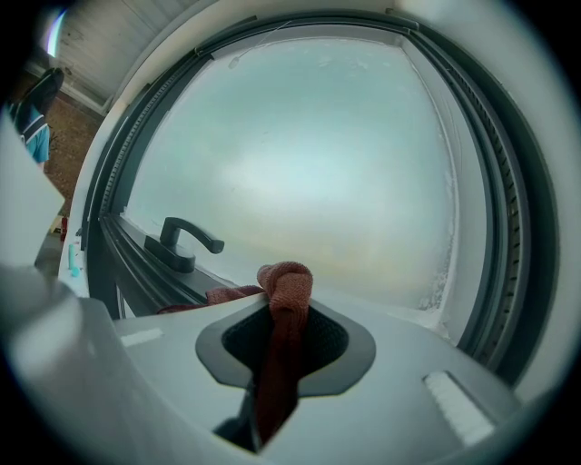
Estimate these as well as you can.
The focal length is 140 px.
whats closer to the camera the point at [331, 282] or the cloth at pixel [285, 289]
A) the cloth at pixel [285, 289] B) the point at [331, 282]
A
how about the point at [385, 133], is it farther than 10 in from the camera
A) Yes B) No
B
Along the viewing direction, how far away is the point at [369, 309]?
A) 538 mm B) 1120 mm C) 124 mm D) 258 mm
C
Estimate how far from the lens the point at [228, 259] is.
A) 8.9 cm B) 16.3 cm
B
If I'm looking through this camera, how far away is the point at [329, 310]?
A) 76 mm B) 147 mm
A
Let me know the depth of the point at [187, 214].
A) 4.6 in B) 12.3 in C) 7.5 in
C
